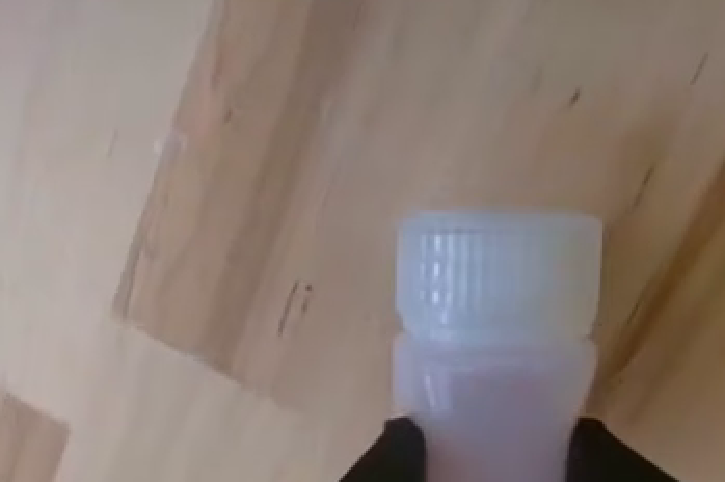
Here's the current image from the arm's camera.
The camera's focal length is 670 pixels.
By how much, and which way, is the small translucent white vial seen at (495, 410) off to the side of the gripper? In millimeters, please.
1 mm right
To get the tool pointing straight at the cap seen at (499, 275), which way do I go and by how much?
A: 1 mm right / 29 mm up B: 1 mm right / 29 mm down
A
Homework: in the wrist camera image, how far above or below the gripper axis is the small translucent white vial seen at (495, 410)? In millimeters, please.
9 mm up
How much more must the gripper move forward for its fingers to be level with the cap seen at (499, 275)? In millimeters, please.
5 mm
